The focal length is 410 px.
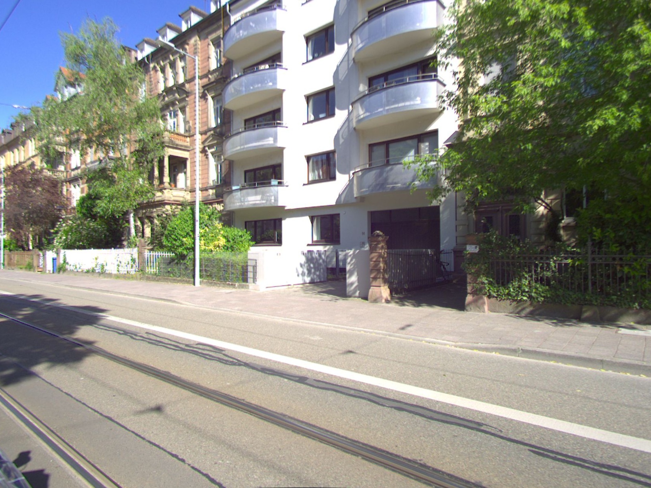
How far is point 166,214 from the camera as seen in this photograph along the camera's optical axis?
2454 cm

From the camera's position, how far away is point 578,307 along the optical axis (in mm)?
7924

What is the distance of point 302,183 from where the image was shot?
19.6 m

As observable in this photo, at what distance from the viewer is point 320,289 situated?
45.3ft

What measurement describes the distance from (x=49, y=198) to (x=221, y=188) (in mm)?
18515

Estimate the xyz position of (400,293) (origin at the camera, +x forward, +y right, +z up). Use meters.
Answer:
(11.81, 2.15, -1.37)

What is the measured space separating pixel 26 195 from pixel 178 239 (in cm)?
2590

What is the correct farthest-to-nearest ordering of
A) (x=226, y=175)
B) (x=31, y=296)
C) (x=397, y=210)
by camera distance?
(x=226, y=175) → (x=397, y=210) → (x=31, y=296)

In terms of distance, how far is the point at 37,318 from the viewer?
8.92 metres

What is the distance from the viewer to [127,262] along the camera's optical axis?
1951 cm

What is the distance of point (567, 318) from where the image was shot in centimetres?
800

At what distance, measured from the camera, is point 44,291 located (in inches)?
618

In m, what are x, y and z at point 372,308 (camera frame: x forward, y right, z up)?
(9.84, 1.12, -1.49)

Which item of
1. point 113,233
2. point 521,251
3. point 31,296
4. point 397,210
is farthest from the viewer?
point 113,233

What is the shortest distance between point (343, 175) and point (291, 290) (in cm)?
657

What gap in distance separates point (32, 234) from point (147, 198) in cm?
1653

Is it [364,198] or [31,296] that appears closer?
[31,296]

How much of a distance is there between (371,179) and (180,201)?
47.6 feet

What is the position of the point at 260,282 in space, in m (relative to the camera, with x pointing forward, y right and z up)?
(13.66, -2.21, -1.27)

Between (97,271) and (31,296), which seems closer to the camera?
(31,296)

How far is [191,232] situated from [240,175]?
7374mm

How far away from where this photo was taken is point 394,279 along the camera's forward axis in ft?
38.4

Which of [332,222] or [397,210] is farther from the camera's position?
[332,222]
